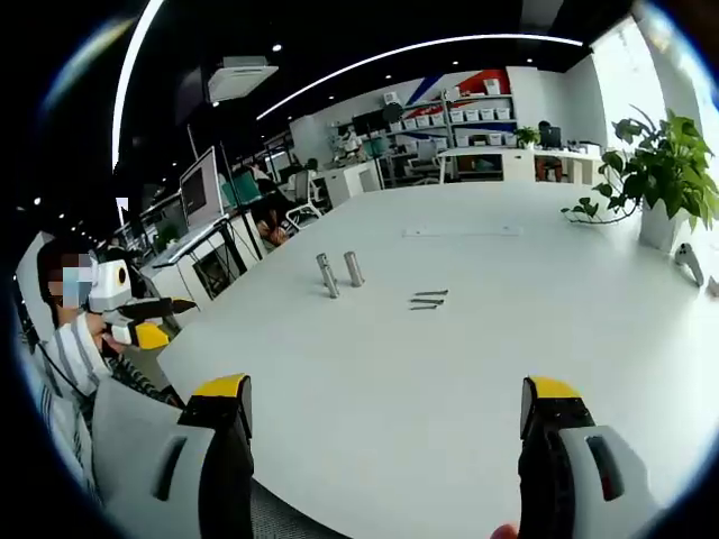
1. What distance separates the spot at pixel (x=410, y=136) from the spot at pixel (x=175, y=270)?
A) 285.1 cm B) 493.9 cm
B
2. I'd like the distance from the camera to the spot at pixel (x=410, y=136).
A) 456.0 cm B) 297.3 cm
A
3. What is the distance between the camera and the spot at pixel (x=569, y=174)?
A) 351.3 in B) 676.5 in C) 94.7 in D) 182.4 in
C
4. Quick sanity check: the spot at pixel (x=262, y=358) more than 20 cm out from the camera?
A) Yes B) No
A
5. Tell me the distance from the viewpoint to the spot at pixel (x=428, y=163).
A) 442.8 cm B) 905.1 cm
A
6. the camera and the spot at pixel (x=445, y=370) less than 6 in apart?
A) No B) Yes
A
